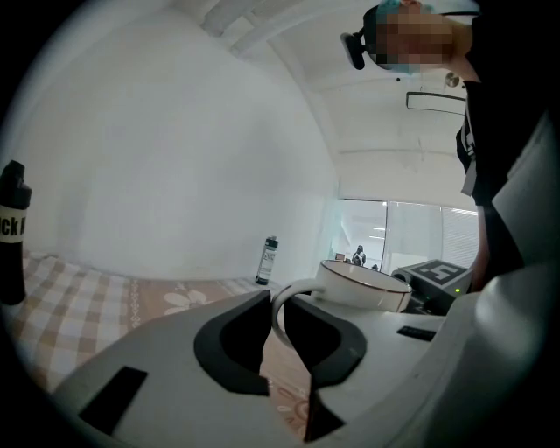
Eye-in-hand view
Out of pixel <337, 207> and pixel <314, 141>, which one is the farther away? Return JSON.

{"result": "pixel <337, 207>"}

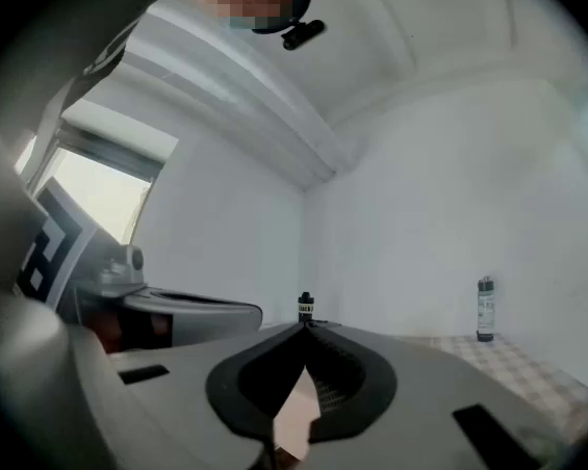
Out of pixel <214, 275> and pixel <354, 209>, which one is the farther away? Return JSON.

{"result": "pixel <354, 209>"}

